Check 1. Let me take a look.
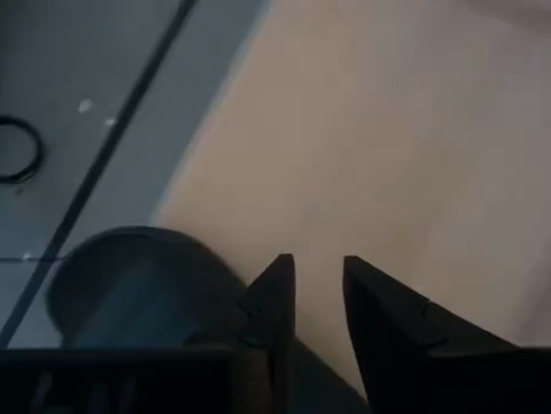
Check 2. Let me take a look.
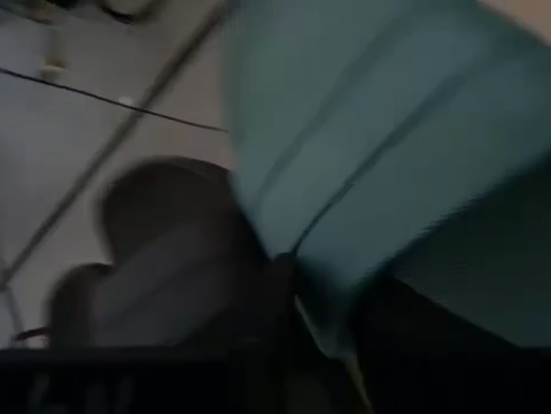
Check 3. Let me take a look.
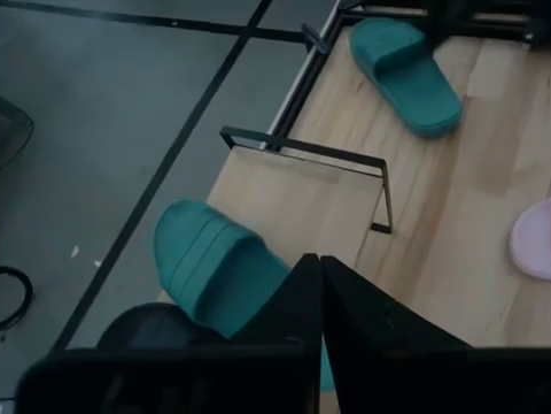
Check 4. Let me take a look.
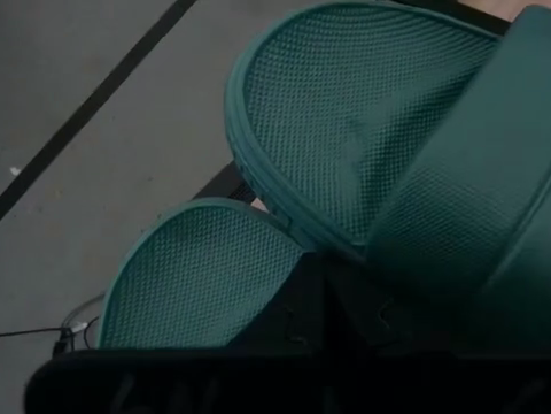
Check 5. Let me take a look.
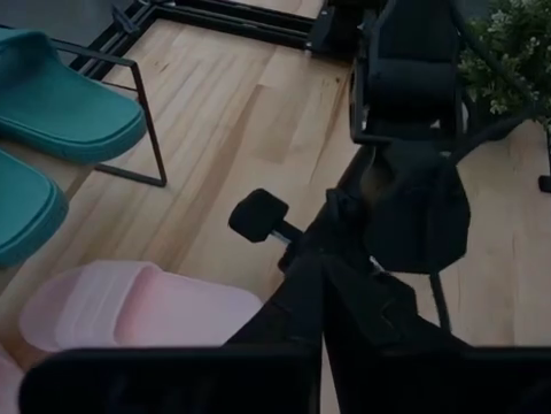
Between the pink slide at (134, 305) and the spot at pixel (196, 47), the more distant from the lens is the spot at pixel (196, 47).
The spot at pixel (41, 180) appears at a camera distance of 29.1 cm.
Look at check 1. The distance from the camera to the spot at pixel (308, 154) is 35.2 cm.
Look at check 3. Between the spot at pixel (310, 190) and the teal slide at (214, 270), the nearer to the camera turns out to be the teal slide at (214, 270).
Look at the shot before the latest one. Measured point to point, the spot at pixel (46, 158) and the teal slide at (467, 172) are 149.5 cm apart.
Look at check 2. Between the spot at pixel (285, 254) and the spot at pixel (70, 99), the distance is 213.3 cm.
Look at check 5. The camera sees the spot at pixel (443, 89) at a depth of 25.8 cm.
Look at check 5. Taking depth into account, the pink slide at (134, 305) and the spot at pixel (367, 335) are 40.9 cm apart.
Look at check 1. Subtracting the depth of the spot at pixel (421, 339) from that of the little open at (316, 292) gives 27.7 cm.
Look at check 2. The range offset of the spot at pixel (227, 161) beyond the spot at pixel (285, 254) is 127.5 cm.
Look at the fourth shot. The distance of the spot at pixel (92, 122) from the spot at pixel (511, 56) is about 145.1 cm.
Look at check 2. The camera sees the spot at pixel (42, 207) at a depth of 199.2 cm.
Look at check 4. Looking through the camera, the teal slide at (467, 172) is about 9.6 cm away.
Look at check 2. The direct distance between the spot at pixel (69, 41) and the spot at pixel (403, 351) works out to 230.5 cm.
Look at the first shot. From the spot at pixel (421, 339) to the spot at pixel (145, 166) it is 149.3 cm.
